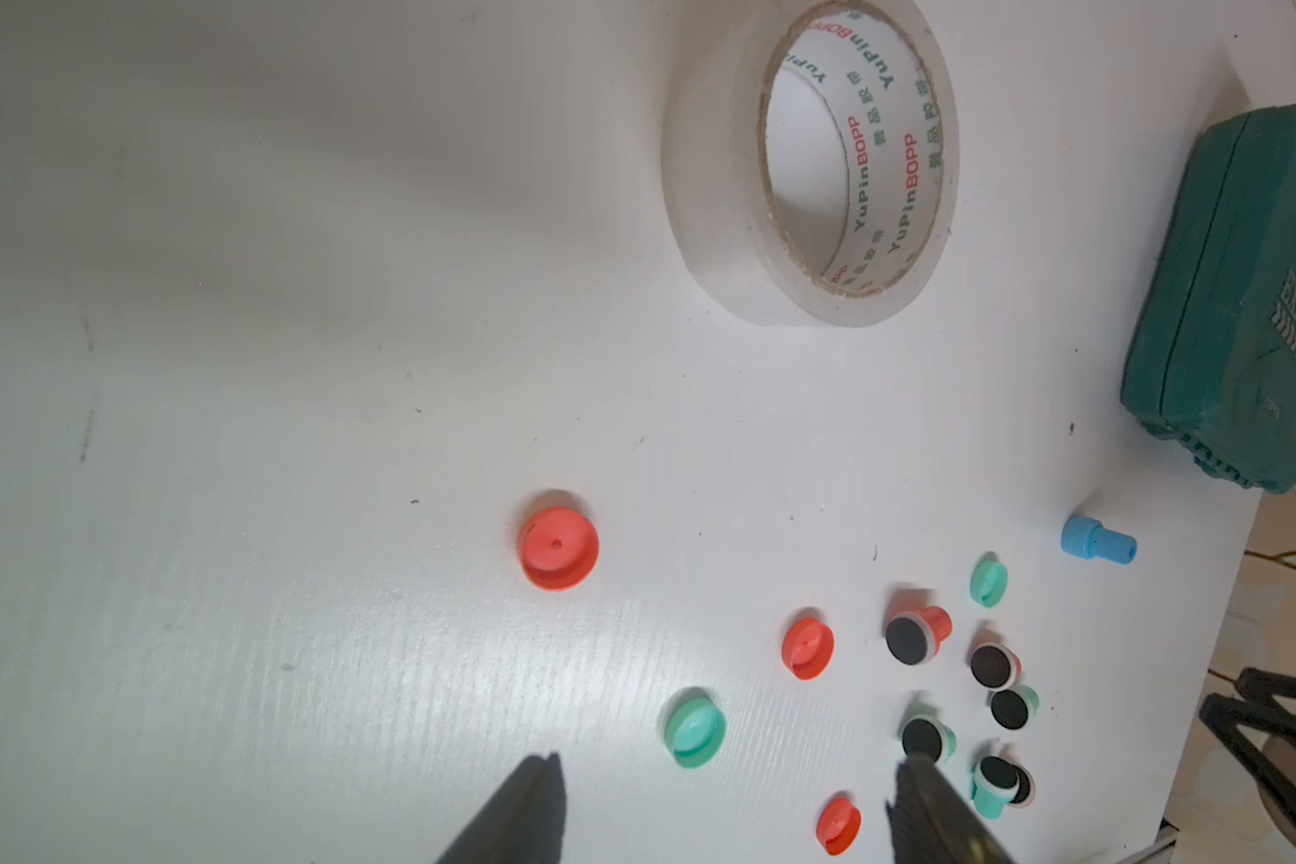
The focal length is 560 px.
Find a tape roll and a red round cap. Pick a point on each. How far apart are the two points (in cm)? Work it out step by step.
Tape roll: at (835, 50), depth ≈ 19.3 cm
Red round cap: at (560, 537), depth ≈ 19.4 cm
Gap across the image ≈ 18.3 cm
Depth gap = 19.4 − 19.3 = 0.1 cm
Distance = √(gap across the image² + depth gap²) = √(18.3² + 0.1²) = 18.3 cm
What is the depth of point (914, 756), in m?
0.32
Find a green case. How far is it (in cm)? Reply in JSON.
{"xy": [1261, 277], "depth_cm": 35.0}
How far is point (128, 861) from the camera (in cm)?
14.9
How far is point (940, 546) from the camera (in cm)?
31.3
